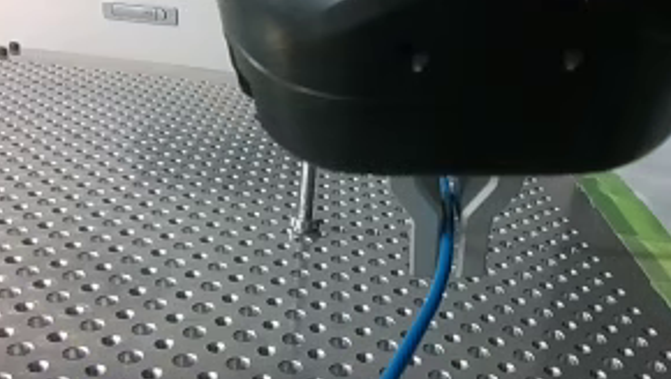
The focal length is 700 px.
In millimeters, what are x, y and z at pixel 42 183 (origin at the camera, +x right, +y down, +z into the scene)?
(-168, -3, 424)

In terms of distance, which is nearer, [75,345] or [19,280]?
[75,345]

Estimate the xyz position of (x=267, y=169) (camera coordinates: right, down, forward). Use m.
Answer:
(-0.047, -0.013, 0.492)

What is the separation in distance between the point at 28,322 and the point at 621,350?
0.254 m

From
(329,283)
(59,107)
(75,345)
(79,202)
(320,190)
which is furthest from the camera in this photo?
(59,107)

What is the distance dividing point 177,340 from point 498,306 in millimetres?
153

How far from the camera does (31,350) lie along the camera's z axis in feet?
0.901

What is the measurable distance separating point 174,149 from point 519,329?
0.957 ft

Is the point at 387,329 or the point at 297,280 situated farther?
the point at 297,280

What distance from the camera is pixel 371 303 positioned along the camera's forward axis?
12.90 inches

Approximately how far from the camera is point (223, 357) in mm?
277

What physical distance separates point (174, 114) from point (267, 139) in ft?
0.288

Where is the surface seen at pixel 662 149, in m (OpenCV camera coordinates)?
(0.328, -0.041, 0.687)

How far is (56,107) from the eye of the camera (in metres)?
0.573

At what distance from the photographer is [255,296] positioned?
32.4 centimetres

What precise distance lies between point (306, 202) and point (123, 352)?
148 mm

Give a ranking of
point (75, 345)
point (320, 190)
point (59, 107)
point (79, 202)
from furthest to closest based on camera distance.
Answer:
point (59, 107), point (320, 190), point (79, 202), point (75, 345)

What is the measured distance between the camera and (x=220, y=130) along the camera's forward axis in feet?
1.852

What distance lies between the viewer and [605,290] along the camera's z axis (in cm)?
36.6

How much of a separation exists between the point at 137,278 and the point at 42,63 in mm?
453

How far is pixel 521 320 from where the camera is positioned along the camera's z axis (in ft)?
1.074

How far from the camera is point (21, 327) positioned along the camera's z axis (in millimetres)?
285

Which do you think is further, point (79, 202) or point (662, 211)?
point (662, 211)
